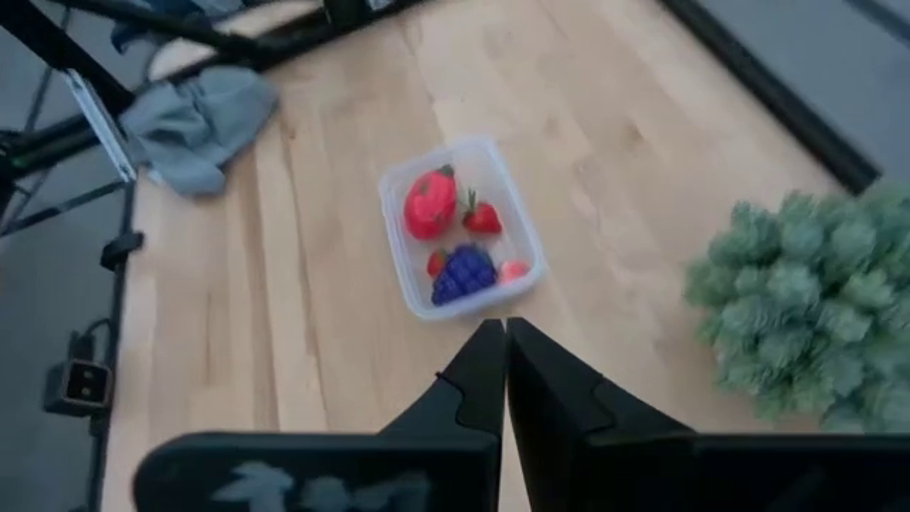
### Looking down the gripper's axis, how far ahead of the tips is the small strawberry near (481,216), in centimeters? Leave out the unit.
32.2

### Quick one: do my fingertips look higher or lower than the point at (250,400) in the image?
higher

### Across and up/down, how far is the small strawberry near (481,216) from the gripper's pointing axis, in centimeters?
right 1.2 and down 5.9

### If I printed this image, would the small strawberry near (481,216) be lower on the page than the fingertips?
no

